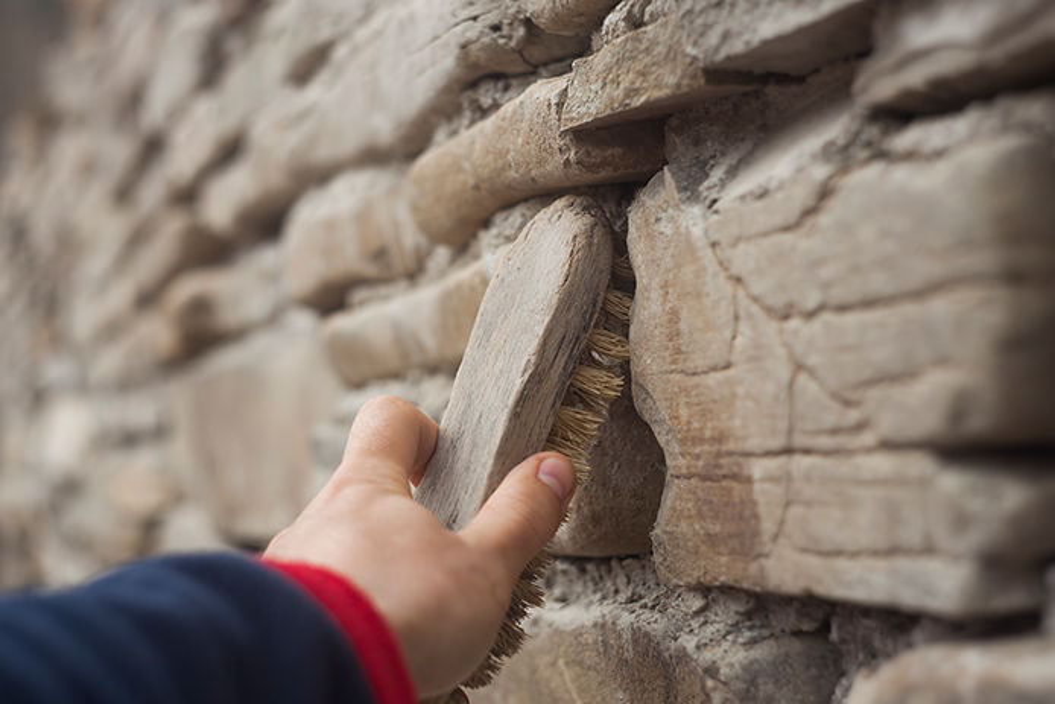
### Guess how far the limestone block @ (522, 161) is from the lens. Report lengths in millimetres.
Roughly 591 mm.

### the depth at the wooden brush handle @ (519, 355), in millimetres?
552 mm or so.

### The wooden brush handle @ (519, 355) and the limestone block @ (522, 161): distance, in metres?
Straight line: 0.084 m.

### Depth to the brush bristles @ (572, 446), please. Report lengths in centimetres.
56.1 cm, roughly.

